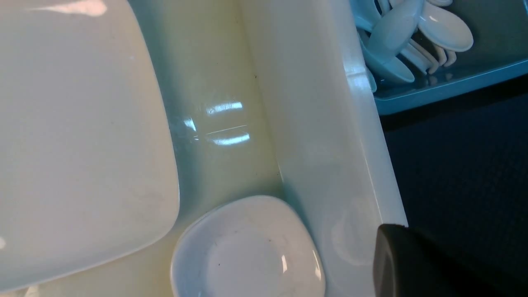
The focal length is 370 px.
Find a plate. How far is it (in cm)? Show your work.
Pixel: (246, 255)
Edges: (176, 246), (314, 246)
Span in pixels = 314 − 176 = 138 px
Actual span ≈ 12.3 cm
Distance = focal length × actual span / span in pixels = 370 × 12.3 / 138 = 33.0 cm
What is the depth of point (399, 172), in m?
0.414
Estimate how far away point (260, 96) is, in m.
0.367
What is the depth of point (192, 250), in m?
0.329
